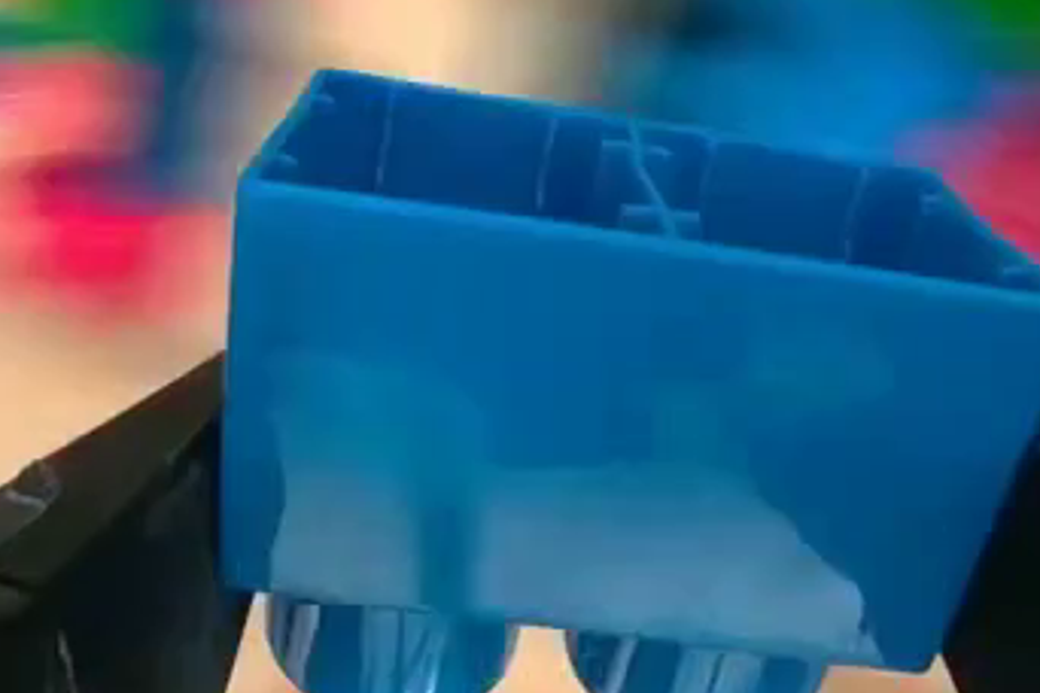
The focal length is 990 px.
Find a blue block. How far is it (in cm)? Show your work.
Location: (649, 360)
Endpoints: (231, 369), (1002, 492)
Apparent size = sqrt((1002 - 231)^2 + (492 - 369)^2) = 781 px
Real size ≈ 6.3 cm
Depth = focal length * real size / apparent size = 990 * 6.3 / 781 = 8.0 cm
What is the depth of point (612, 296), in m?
0.075
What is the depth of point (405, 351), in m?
0.077
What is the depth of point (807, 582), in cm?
8.4
